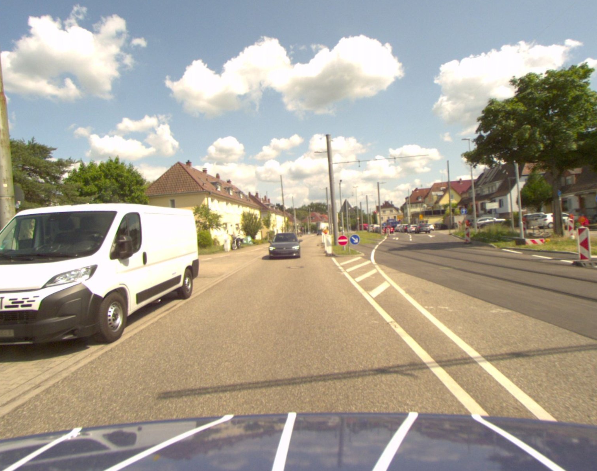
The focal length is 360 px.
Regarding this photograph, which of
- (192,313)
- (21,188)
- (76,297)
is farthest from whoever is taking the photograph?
(21,188)

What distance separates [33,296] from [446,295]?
26.4 ft

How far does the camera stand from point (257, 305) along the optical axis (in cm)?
821

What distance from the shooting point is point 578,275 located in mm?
10880

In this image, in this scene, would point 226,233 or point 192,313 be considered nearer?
point 192,313

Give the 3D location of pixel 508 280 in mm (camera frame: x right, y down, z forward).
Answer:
(6075, 1325, 10545)

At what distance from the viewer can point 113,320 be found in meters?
5.21

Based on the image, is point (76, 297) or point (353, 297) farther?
point (353, 297)

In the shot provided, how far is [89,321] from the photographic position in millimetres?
4657

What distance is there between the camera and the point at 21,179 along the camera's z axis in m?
25.8

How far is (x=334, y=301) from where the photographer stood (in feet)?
28.2

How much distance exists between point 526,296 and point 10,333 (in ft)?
31.5

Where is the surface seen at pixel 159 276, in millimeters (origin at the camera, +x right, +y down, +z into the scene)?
(-2749, 819, 7000)

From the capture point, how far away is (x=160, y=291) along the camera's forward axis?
707 centimetres

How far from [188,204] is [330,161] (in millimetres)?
17001

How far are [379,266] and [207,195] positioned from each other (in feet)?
91.4

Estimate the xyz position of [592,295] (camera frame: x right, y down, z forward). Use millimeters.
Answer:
(6555, 1343, 8150)

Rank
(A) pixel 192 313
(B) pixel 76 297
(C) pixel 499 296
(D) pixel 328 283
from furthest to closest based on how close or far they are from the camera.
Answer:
(D) pixel 328 283
(C) pixel 499 296
(A) pixel 192 313
(B) pixel 76 297

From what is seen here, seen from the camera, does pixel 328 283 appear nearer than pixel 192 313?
No

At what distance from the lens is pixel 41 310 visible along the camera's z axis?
4.36 metres

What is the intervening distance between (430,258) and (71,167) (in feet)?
98.9

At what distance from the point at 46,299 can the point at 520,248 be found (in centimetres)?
2058

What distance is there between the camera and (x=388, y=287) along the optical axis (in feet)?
33.4
